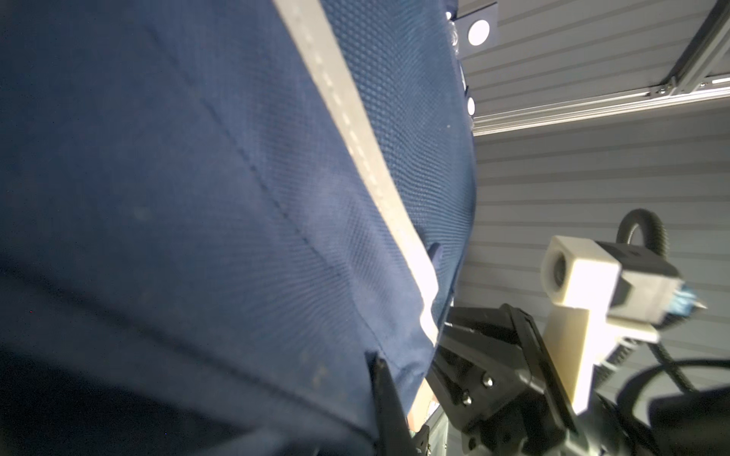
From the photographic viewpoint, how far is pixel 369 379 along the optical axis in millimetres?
87

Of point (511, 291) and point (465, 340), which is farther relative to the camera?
point (511, 291)

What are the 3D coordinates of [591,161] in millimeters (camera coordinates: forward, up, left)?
(639, 157, -567)

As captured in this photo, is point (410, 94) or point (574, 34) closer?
point (410, 94)

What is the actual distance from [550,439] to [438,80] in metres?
0.178

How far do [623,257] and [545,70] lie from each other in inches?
25.00

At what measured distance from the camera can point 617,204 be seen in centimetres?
60.1

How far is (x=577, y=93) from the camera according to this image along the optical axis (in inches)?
24.81

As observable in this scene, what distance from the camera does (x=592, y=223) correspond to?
0.620 metres

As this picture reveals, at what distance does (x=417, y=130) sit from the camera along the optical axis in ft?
0.248

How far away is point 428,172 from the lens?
8.6cm

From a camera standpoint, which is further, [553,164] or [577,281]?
[553,164]

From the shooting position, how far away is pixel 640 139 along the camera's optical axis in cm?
59.6

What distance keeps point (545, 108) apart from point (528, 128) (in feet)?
0.187

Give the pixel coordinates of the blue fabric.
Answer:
[198,198]

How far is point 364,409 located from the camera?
0.079 meters

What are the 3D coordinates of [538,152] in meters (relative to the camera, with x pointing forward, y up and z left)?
(0.704, 0.195, -0.478)

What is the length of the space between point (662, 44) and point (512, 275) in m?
0.519
